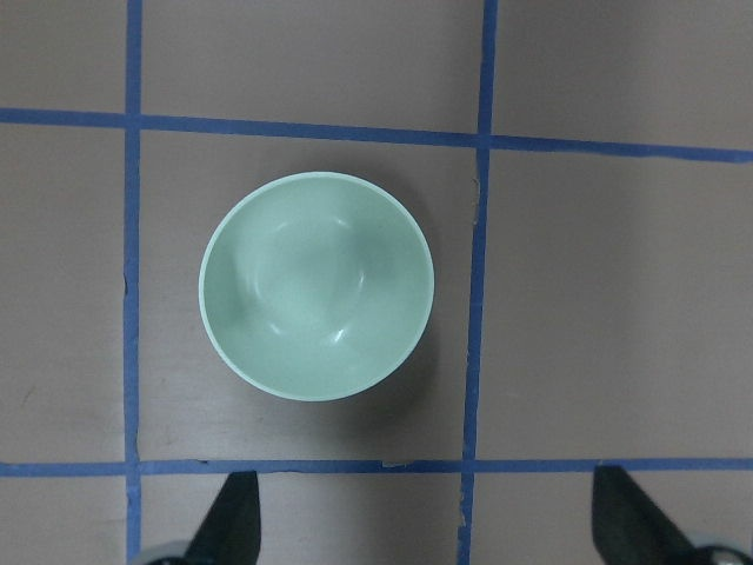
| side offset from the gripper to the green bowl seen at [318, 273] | left 0.057m |
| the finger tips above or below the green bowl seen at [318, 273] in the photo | below |
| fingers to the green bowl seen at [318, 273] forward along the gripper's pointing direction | 0.239m |
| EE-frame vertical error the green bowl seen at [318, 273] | up 0.040m |
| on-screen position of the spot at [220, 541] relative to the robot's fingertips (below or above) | below |
